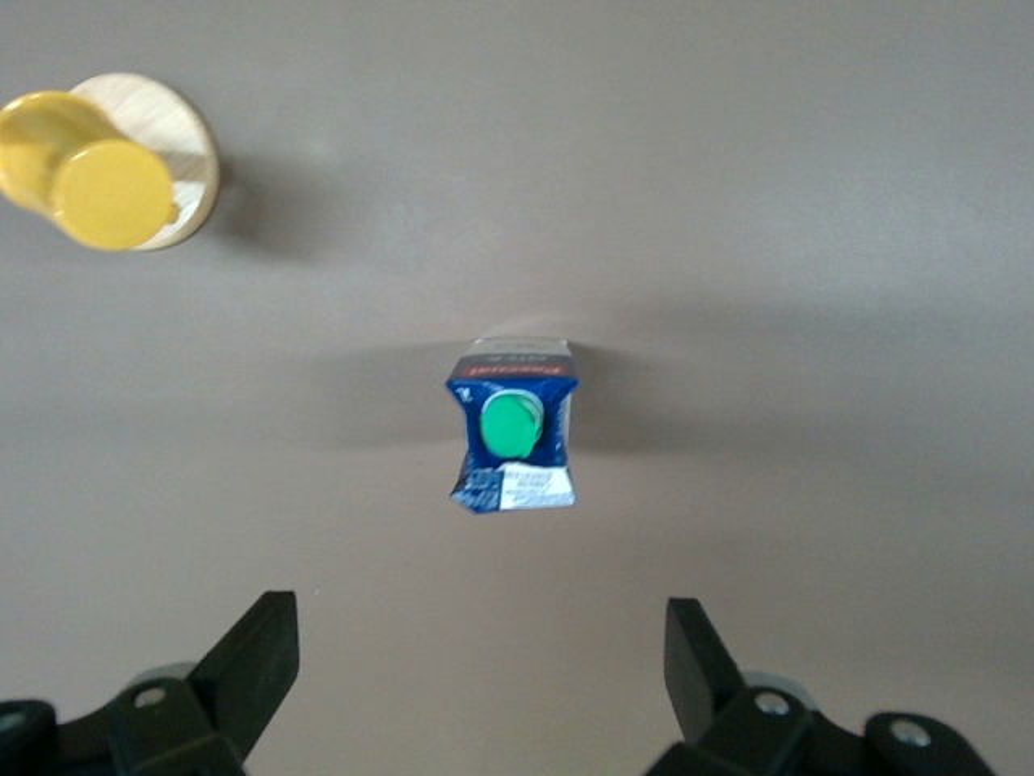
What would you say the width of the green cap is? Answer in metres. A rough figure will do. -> 0.03 m
